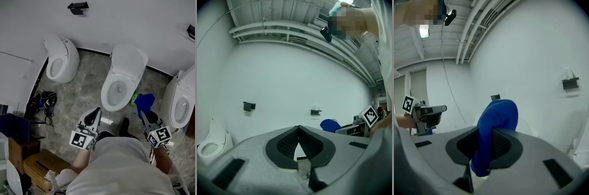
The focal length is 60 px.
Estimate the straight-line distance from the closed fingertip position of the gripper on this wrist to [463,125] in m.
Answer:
1.989

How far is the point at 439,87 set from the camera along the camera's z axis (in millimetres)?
1286

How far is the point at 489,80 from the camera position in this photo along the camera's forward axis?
4.015 ft

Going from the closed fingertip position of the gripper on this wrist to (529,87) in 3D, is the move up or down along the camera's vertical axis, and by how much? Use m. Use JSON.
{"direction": "up", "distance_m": 0.186}

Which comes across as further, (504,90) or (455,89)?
(455,89)

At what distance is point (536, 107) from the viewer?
64.1 cm

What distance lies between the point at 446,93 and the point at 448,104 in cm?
36.7

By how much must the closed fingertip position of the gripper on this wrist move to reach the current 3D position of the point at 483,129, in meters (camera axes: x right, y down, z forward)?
(0.006, 0.003, -0.014)

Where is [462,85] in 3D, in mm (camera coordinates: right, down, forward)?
(-960, -384, 1699)

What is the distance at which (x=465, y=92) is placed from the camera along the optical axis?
1.769m

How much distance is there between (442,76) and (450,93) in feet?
2.049

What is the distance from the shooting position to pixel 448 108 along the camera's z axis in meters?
1.425

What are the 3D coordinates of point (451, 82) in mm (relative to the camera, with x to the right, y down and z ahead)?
(-1246, -489, 1499)

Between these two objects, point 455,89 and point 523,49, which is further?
point 455,89

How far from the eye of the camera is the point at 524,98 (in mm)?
763

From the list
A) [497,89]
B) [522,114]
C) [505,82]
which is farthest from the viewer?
[497,89]

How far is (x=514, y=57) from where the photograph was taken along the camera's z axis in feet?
2.349

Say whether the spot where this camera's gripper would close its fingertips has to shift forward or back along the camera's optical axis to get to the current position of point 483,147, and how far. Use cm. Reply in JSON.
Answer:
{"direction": "back", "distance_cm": 2.3}

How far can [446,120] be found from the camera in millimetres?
1346

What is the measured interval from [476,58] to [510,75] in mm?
1198

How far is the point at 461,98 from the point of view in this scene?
5.475ft

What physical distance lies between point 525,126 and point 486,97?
3.598ft

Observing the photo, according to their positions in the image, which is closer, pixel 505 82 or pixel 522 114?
pixel 522 114

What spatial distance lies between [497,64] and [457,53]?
155.5 centimetres

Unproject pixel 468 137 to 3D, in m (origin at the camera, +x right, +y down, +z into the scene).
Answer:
(-0.030, 0.055, 0.064)

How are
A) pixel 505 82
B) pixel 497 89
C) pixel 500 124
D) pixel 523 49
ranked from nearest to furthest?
pixel 500 124
pixel 523 49
pixel 505 82
pixel 497 89

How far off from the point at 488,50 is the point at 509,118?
138.2cm
